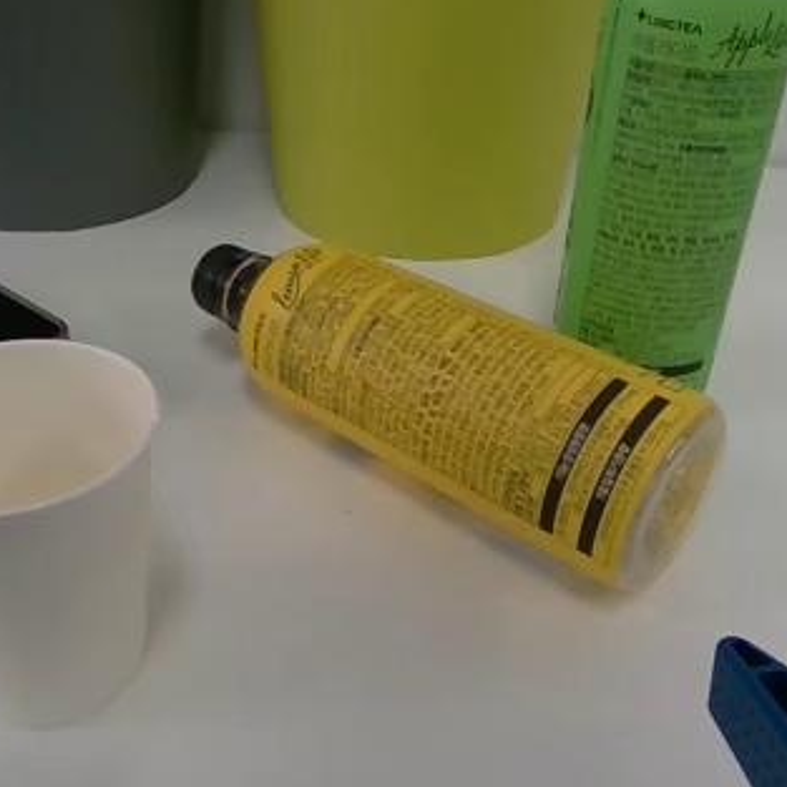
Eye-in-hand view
What's the minimum gripper opening that fits around the yellow bottle seen at (609, 471)? In cm, please. Digits only. 6.0
how far away is the green-labelled plastic bottle seen at (697, 41) from the yellow bottle seen at (609, 471)
In cm, please. Digits only. 13.6
